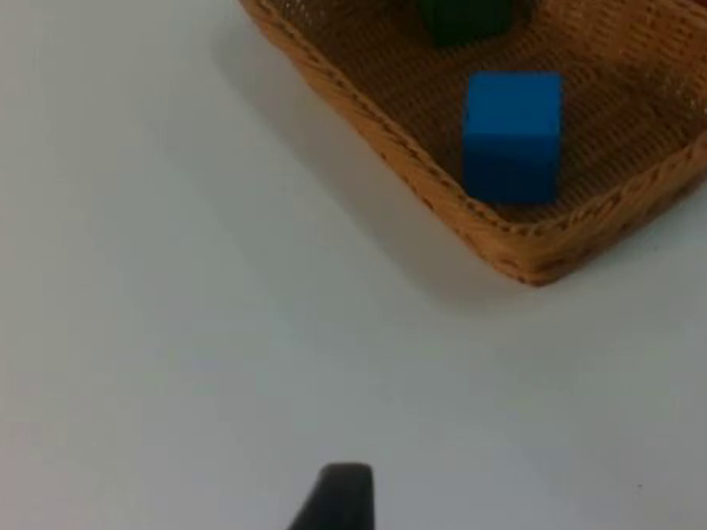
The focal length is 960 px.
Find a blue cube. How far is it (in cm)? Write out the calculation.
Position in the image: (513, 124)
Endpoints: (512, 72), (512, 203)
Span in the image = 203 - 72 = 131 px
True span: about 6.9 cm
Depth = focal length * true span / span in the image = 960 * 6.9 / 131 = 50.6 cm
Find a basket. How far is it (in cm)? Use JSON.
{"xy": [670, 90], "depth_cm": 54.9}
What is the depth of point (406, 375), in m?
0.467
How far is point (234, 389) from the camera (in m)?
0.468
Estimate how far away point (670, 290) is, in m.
0.490
